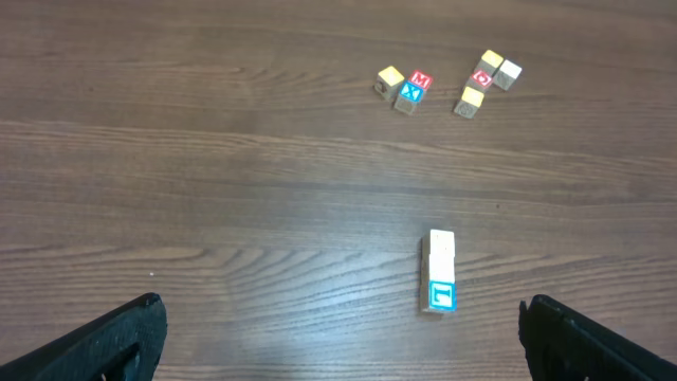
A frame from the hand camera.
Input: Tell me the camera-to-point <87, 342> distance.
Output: 7 centimetres.
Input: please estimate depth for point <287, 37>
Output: 56 centimetres.
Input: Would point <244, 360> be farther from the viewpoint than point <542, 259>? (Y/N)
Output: N.
